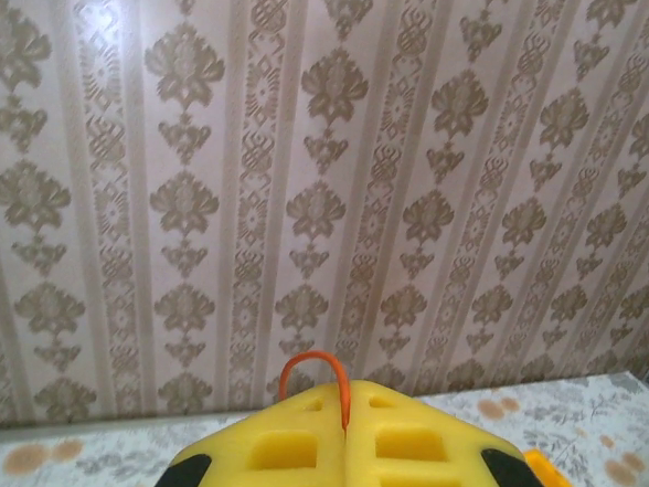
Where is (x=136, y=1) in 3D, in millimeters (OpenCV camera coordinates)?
(-159, -205, 367)

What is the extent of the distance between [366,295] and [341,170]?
0.578ft

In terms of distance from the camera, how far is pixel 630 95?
50.5cm

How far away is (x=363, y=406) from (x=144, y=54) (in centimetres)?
40.3

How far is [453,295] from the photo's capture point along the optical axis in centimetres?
59.5

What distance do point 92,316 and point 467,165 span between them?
0.469 m

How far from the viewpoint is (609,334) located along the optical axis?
0.714 meters

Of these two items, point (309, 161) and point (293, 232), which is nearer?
point (309, 161)

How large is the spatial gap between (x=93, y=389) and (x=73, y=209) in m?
0.244

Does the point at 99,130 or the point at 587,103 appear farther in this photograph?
the point at 587,103

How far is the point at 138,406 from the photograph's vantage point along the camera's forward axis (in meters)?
0.570

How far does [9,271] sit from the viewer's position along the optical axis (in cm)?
45.0

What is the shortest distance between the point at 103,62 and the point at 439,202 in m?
0.379

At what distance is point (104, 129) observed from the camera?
0.408 m

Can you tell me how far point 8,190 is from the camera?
415 millimetres

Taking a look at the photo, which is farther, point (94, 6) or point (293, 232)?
point (293, 232)

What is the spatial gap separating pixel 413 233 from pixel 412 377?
0.250m

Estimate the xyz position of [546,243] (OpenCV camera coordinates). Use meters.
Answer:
(0.311, 0.000, 0.588)

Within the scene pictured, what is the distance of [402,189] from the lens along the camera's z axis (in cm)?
50.2

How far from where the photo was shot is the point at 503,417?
0.640 meters

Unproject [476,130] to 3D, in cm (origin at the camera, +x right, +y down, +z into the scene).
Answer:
(17.4, -12.9, 48.6)

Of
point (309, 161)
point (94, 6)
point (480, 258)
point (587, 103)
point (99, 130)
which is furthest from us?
point (480, 258)

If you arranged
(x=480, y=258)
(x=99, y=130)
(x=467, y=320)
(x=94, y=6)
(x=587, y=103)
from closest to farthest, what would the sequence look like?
(x=94, y=6) → (x=99, y=130) → (x=587, y=103) → (x=480, y=258) → (x=467, y=320)
